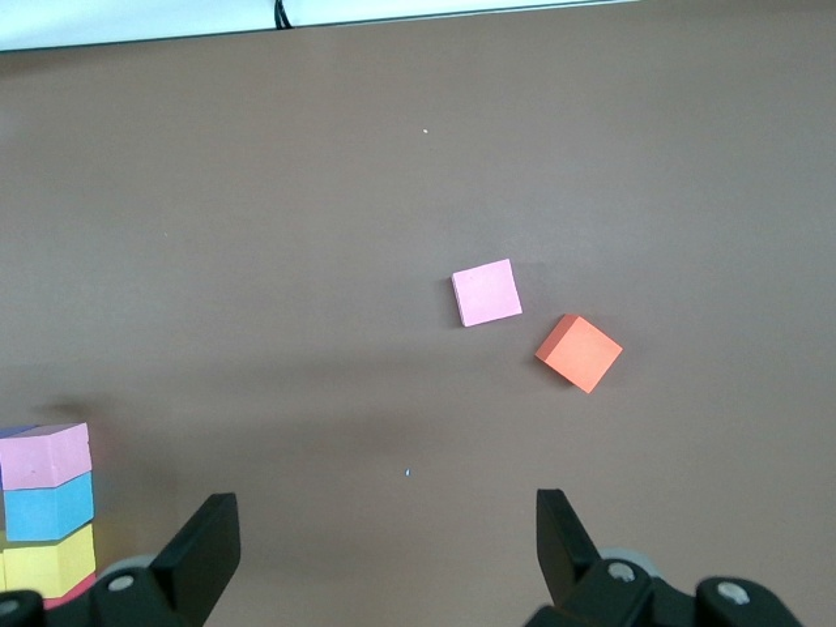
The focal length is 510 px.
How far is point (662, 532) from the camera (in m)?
0.601
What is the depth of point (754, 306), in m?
0.587
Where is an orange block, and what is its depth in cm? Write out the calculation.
Location: (576, 349)
Edge pixels: (553, 332), (605, 371)
Apparent span = sqrt((605 - 553)^2 + (371 - 332)^2) = 65 px
Physical span ≈ 6.9 cm
Distance = focal length * physical span / apparent span = 510 * 6.9 / 65 = 54.1 cm
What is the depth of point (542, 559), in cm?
14.3
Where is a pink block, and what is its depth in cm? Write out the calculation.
Location: (45, 456)
Edge pixels: (42, 427), (47, 486)
Apparent span = sqrt((47 - 42)^2 + (486 - 427)^2) = 59 px
Physical span ≈ 6.7 cm
Distance = focal length * physical span / apparent span = 510 * 6.7 / 59 = 57.9 cm
